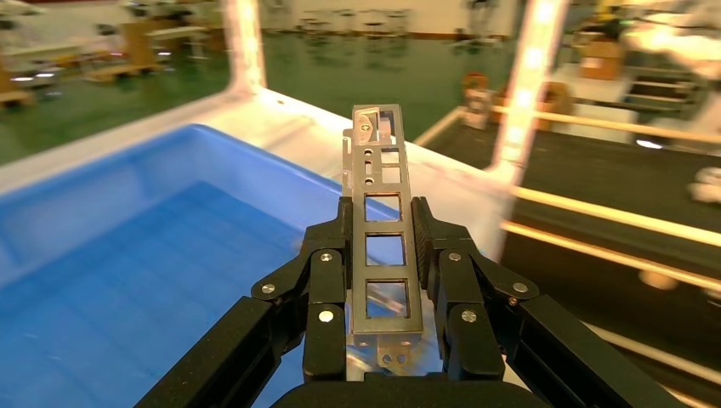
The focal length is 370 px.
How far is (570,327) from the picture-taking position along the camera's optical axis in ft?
0.297

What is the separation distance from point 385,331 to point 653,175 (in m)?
1.279

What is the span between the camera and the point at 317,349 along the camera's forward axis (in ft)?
0.279

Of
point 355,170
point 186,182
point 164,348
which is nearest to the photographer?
point 355,170

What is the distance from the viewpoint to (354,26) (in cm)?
513.9

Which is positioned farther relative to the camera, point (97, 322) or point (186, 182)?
point (186, 182)

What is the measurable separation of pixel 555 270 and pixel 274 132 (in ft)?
3.420

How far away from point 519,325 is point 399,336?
0.049 m

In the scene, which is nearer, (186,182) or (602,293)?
(186,182)

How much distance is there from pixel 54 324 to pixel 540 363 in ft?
1.093

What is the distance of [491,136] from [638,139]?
49.9cm

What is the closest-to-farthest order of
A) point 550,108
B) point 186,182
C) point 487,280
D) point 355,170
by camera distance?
point 487,280 → point 355,170 → point 186,182 → point 550,108

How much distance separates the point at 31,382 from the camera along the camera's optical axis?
244 mm

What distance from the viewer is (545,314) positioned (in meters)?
0.095

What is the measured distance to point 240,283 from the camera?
1.079 ft

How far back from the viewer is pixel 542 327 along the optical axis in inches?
3.62

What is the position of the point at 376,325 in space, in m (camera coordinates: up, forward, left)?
(-0.043, 0.136, -0.005)

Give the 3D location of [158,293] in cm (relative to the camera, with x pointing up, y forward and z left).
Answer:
(-7.1, 30.8, 17.0)

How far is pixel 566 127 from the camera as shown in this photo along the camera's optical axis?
4.576 ft

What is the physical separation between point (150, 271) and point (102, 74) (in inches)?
190.88

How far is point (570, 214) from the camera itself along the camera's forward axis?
0.943m

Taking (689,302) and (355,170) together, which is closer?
(355,170)

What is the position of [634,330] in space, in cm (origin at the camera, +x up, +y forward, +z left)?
(-34.6, 103.9, -77.5)
